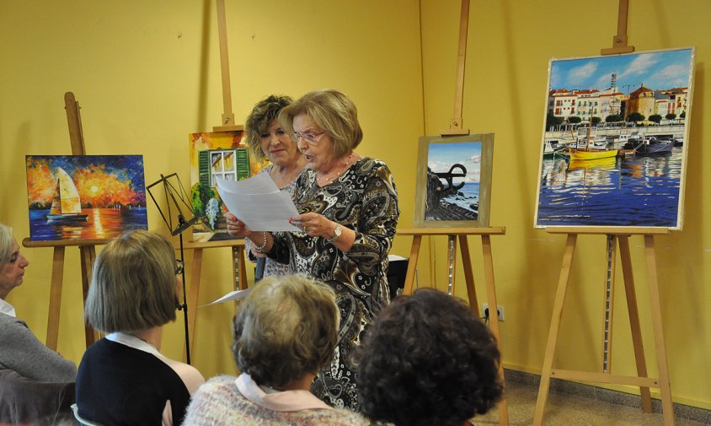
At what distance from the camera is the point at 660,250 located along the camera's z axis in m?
3.58

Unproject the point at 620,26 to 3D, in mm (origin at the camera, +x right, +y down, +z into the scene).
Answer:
(1266, -889, 3277)

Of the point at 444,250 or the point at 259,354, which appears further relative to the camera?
the point at 444,250

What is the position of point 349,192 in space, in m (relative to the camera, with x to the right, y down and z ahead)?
(-0.02, -0.06, 2.16)

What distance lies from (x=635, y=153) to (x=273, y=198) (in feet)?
6.53

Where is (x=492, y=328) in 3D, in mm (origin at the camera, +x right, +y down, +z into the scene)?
(694, 585, 3479)

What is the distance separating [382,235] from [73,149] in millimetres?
1708

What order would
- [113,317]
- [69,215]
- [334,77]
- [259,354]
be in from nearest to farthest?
1. [259,354]
2. [113,317]
3. [69,215]
4. [334,77]

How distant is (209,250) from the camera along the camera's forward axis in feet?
12.5

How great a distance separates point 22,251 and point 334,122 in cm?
190

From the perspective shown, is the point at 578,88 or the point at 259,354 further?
the point at 578,88

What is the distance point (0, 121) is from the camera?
10.5 ft

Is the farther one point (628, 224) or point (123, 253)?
point (628, 224)

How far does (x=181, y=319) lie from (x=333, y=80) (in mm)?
1752

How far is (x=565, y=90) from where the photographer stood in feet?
11.2

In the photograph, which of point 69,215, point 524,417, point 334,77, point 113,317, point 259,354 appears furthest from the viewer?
point 334,77

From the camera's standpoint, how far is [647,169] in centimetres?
318

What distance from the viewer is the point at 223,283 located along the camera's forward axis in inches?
151

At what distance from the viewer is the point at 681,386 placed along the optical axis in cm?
356

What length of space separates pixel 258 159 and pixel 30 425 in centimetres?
162

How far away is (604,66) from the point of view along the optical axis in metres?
3.33

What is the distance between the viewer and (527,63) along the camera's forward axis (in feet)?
13.4

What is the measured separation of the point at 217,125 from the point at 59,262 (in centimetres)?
120
